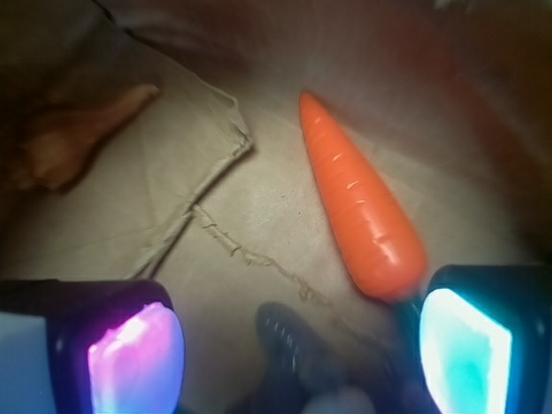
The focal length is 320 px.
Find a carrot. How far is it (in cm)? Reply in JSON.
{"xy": [357, 202], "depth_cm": 12.4}
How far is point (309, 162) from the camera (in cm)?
14.8
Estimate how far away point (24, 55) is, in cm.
12.7
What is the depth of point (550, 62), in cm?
7.7
